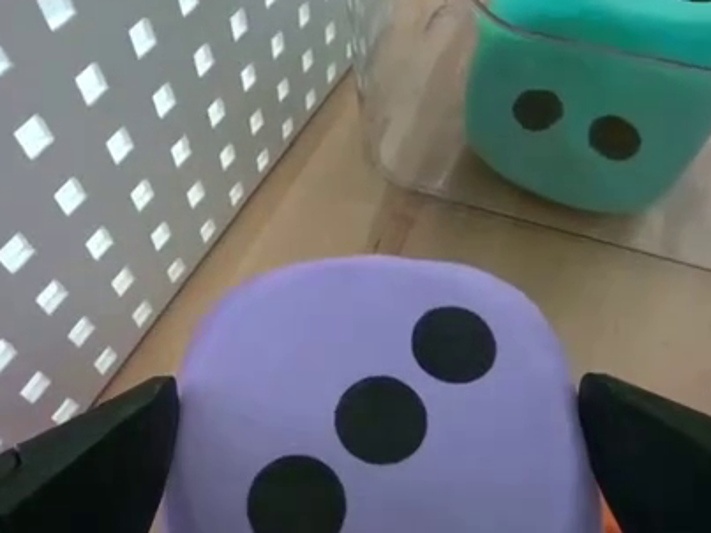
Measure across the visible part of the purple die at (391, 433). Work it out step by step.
True size ≈ 7.0 cm
Opposite edges: (179, 433), (579, 433)
Apparent size = 579 - 179 = 400 px
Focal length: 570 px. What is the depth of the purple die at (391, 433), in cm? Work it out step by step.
Distance = focal length × true size / apparent size = 570 × 7.0 / 400 = 10.0 cm
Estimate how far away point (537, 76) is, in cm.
17.8
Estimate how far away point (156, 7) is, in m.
0.15
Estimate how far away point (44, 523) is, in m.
0.07
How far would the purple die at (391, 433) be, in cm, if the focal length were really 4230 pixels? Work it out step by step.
Distance = focal length × true size / apparent size = 4230 × 7.0 / 400 = 74.0 cm
